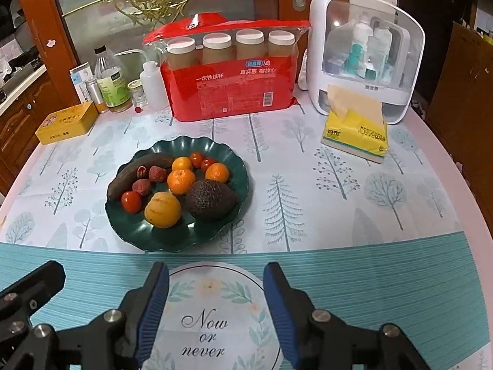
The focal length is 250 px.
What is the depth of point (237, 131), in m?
0.509
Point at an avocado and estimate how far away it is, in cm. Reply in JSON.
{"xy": [210, 199], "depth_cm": 34.2}
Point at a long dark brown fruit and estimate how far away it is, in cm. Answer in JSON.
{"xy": [131, 174], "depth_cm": 40.7}
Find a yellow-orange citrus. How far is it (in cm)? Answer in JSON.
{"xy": [163, 209], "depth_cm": 34.1}
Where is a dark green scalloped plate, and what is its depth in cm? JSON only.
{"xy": [133, 237], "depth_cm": 35.7}
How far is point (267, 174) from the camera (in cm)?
42.8
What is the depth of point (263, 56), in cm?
42.0
